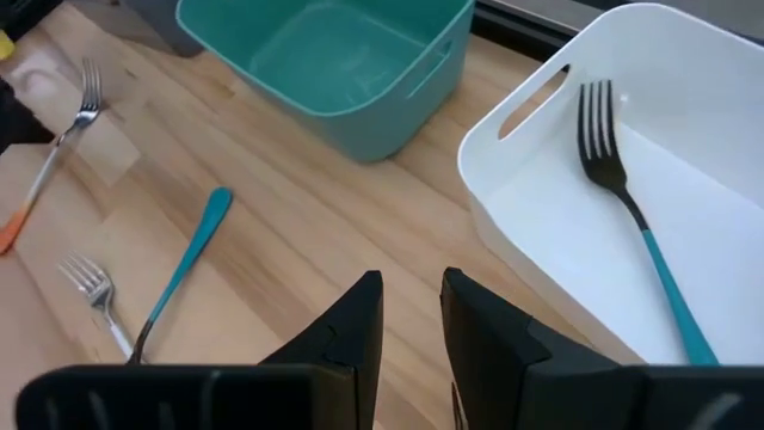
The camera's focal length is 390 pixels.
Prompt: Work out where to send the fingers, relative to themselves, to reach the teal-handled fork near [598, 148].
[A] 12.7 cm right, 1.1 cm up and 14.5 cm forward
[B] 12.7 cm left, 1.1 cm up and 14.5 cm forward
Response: A

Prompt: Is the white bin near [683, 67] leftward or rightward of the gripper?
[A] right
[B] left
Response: A

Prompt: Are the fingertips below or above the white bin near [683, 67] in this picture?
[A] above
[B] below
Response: B

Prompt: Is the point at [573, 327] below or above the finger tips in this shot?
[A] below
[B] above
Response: A

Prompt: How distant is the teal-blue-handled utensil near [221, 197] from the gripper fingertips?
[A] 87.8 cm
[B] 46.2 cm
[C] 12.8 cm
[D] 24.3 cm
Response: D

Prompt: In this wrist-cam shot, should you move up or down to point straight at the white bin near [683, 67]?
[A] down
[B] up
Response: B

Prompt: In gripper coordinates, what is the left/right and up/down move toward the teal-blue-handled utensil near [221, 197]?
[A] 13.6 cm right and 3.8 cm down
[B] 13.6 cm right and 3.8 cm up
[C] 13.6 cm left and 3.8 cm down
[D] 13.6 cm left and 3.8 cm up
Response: C

